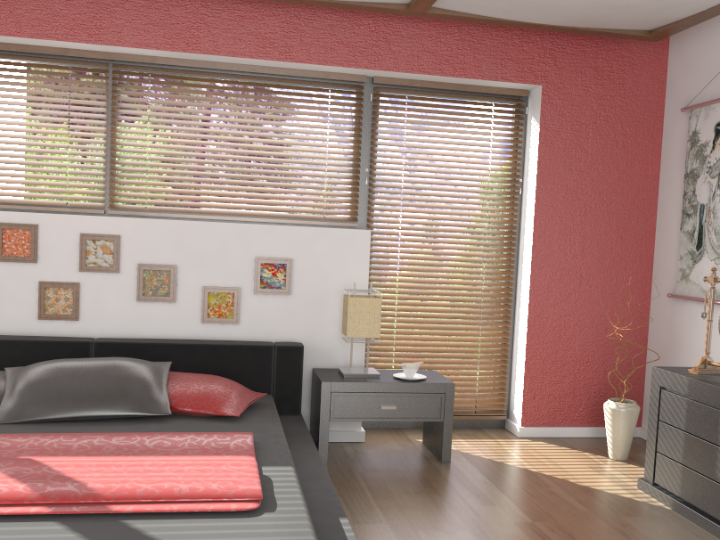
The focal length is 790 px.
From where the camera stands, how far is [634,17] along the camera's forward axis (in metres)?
4.05

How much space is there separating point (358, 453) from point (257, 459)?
4.46 ft

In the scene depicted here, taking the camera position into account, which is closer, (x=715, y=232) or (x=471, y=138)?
(x=715, y=232)

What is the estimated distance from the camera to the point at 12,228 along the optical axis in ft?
13.4

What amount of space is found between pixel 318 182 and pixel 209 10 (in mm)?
1100

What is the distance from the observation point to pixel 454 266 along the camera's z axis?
4.79m

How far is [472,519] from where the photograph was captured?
3285 mm

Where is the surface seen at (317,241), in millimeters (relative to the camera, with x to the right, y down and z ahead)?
(-233, -159, 4374)

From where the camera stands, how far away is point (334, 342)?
442 cm

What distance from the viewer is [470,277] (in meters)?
4.83

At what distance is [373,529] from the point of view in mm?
3116

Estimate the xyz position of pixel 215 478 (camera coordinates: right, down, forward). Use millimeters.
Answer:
(-467, 671, 2542)

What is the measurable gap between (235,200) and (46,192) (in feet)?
3.39

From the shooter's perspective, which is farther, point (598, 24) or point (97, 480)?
point (598, 24)

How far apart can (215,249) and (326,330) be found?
29.6 inches

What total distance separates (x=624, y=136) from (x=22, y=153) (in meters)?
3.48

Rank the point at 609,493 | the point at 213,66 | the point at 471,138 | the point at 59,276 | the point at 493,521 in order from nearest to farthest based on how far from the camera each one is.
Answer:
the point at 493,521
the point at 609,493
the point at 59,276
the point at 213,66
the point at 471,138

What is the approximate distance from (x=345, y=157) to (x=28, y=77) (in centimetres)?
178

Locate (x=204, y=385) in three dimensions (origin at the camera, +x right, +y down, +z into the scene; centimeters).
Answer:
(-72, 53, 366)

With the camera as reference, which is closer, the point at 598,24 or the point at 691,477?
the point at 691,477

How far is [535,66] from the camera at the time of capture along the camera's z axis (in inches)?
183

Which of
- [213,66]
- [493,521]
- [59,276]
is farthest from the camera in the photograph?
[213,66]

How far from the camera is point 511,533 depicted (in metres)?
3.14
